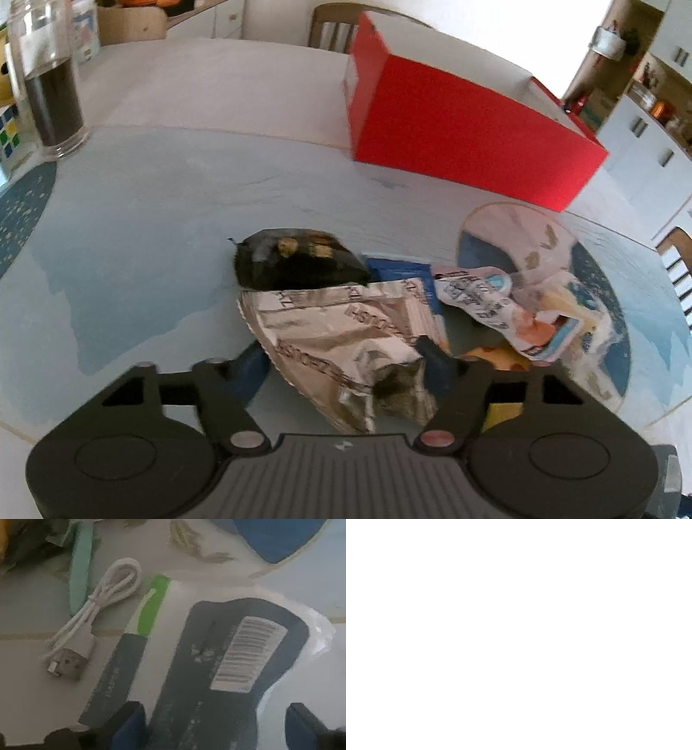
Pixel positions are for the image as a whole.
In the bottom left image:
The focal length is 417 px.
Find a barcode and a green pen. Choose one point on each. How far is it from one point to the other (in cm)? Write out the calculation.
Barcode: pixel (221, 679), depth ≈ 13.9 cm
Green pen: pixel (80, 568), depth ≈ 23.9 cm
Gap across the image ≈ 9.8 cm
Depth gap = 23.9 - 13.9 = 10.0 cm
Straight-line distance = √(gap across the image² + depth gap²) = √(9.8² + 10.0²) = 14.0 cm
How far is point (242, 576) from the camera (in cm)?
23.9
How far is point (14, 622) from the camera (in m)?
0.227
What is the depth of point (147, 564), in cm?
24.8
